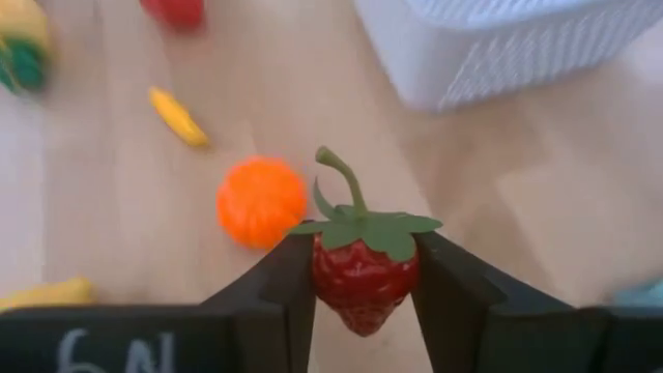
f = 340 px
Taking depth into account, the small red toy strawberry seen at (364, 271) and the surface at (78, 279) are 178 millimeters apart.
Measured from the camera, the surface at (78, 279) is 182 millimeters away.
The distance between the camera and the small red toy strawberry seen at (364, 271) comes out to 84 millimeters.
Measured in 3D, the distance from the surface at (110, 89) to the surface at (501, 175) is 295 millimeters.
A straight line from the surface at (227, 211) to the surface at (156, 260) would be 63 millimeters long.
